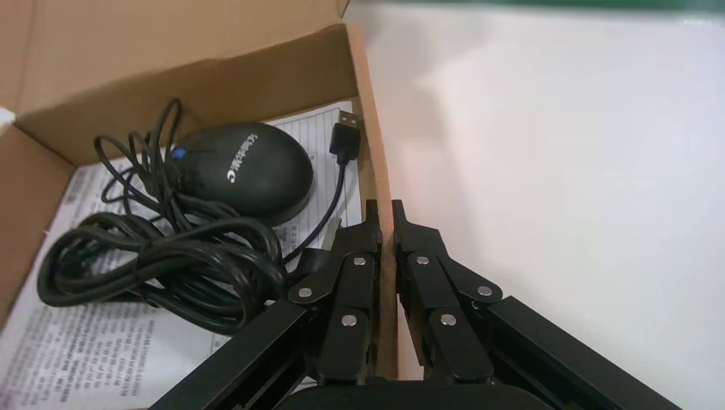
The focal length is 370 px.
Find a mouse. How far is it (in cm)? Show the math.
Position in the image: (244, 171)
Endpoints: (228, 205), (259, 122)
Apparent size = √((259 − 228)² + (205 − 122)²) = 89 px
Actual size ≈ 4.9 cm
Depth = focal length × actual size / apparent size = 370 × 4.9 / 89 = 20.4 cm
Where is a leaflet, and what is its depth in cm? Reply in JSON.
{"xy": [93, 349], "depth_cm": 19.5}
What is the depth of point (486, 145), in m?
0.214
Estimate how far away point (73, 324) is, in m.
0.204
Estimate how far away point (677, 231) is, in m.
0.166
